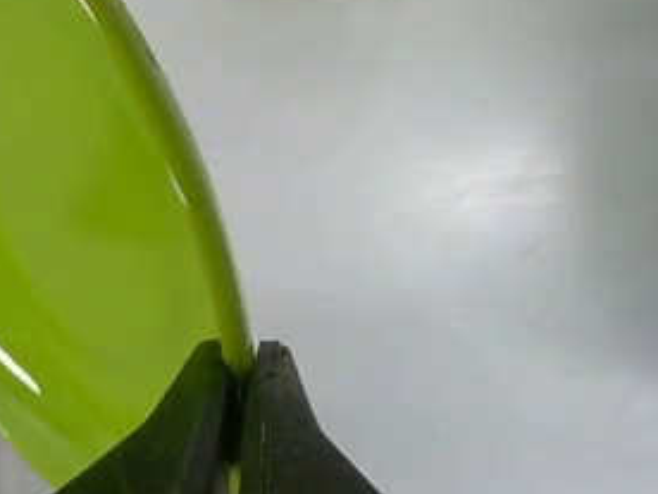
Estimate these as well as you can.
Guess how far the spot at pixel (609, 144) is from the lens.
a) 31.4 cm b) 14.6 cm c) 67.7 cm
a
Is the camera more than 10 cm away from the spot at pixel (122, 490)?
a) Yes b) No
b
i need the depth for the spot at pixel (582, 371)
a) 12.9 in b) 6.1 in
a
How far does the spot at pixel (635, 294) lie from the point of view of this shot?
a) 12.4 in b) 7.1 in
a
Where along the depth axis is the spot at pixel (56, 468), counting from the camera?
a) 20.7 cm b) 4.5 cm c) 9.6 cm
a
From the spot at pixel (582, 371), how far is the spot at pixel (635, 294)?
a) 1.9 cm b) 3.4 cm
b
